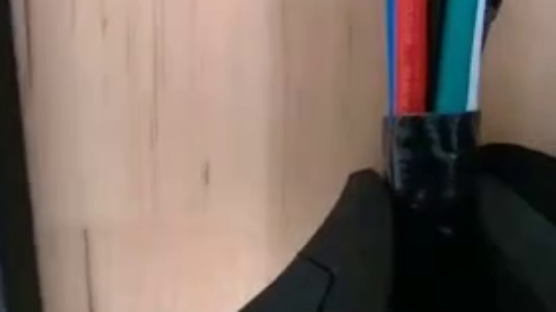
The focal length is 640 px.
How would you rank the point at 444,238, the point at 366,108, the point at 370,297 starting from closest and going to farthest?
the point at 370,297
the point at 444,238
the point at 366,108

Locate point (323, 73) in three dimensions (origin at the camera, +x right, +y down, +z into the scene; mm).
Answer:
(8, -14, 108)

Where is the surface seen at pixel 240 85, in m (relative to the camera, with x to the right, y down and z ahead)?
(-0.006, -0.012, 0.111)

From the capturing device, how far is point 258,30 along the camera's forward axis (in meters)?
0.109

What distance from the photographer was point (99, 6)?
0.113 metres

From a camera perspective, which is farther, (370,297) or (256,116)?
(256,116)

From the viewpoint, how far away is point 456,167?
8.5cm

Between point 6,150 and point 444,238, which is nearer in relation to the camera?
point 444,238

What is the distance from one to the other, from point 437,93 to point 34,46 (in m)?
0.072

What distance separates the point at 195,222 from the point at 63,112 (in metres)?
0.030

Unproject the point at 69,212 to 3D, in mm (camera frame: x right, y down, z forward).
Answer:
(-37, 10, 122)

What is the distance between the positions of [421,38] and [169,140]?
0.168 feet

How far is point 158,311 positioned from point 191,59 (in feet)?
0.153

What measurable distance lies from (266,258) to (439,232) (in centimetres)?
4.0

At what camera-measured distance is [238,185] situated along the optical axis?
115 mm

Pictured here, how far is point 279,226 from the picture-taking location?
0.380ft

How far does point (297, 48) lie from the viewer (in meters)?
0.108

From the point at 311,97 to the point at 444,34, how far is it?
1.25 inches

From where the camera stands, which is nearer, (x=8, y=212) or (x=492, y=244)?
(x=492, y=244)

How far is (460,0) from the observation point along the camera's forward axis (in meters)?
0.081

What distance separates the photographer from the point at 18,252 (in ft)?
0.403

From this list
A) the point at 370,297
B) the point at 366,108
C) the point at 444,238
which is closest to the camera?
the point at 370,297

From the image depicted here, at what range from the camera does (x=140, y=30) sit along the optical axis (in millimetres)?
113
